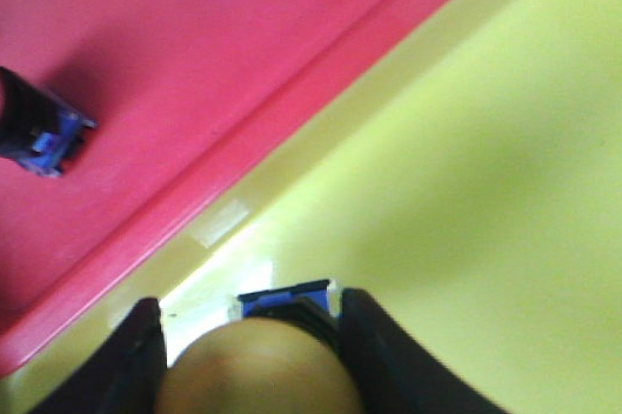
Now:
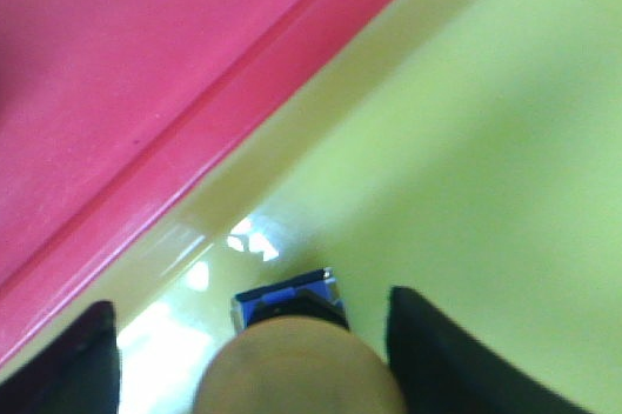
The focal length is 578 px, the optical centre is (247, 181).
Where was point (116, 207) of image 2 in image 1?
[206, 172]
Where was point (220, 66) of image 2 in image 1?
[277, 81]
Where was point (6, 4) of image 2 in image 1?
[123, 32]
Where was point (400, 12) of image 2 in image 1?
[408, 47]
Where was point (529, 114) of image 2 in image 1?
[500, 122]
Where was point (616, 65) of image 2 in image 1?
[563, 89]
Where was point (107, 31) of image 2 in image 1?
[196, 54]
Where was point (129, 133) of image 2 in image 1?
[209, 127]
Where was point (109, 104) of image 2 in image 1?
[195, 106]
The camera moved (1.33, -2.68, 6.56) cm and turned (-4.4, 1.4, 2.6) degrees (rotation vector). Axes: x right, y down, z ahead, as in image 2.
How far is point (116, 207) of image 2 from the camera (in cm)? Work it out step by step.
In image 1: (206, 172)
Lens distortion: small
With the camera's turn undone = (206, 172) rotated by (4.4, -1.4, -2.6) degrees = (190, 130)
Disparity in y = 130 - 207 = -77 px
Pixels from centre = 130 - 181 = -51 px
Depth = (focal length × move down - pixels from centre × move ahead) / disparity = (578 × (-2.68) - (-51) × 6.56) / (-77) = (-1549.04 - (-334.56)) / (-77) = -1214.48 / (-77) = 15.8 cm
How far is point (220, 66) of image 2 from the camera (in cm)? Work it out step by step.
In image 1: (277, 81)
Lens distortion: small
With the camera's turn undone = (277, 81) rotated by (4.4, -1.4, -2.6) degrees = (258, 34)
Disparity in x = 258 - 220 = 38 px
Pixels from centre = 258 - 247 = 11 px
Depth = (focal length × move right - pixels from centre × move ahead) / disparity = (578 × 1.33 - 11 × 6.56) / 38 = (768.74 - 72.16) / 38 = 696.58 / 38 = 18.3 cm
